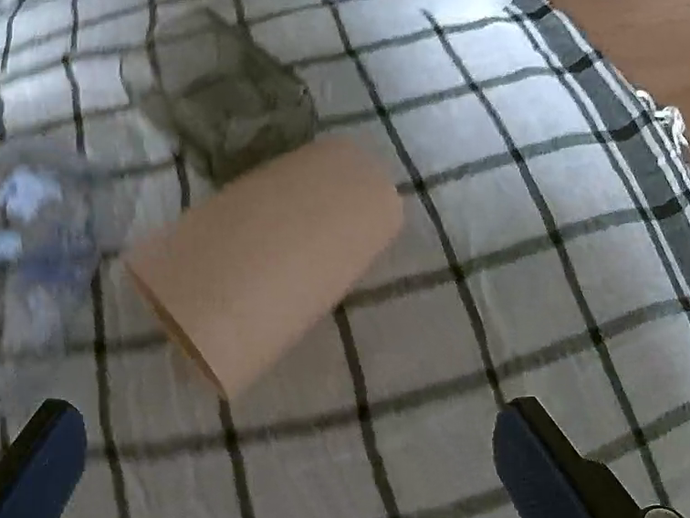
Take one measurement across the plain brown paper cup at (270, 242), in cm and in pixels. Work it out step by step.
Actual span ~ 6.5 cm
Opposite edges: (223, 188), (331, 310)
Span in the image = sqrt((331 - 223)**2 + (310 - 188)**2) = 163 px
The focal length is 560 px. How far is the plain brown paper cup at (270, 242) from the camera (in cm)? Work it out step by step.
Depth = focal length * actual span / span in the image = 560 * 6.5 / 163 = 22.3 cm
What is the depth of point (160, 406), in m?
0.247
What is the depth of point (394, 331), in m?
0.253
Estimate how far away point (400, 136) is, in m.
0.305
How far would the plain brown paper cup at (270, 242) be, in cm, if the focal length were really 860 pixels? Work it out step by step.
Depth = focal length * actual span / span in the image = 860 * 6.5 / 163 = 34.3 cm
